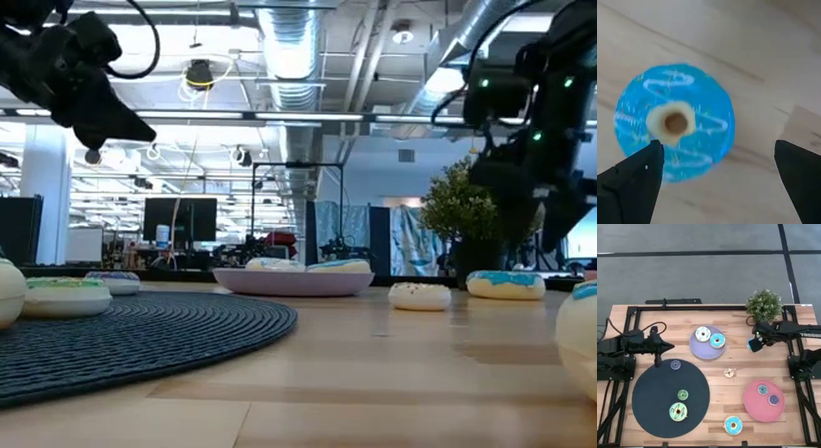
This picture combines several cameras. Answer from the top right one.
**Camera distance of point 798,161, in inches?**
3.4 in

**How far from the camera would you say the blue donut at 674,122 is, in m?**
0.139 m

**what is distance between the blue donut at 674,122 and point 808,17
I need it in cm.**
13.2 cm

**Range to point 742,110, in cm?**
16.2 cm

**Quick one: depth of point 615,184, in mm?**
61 mm

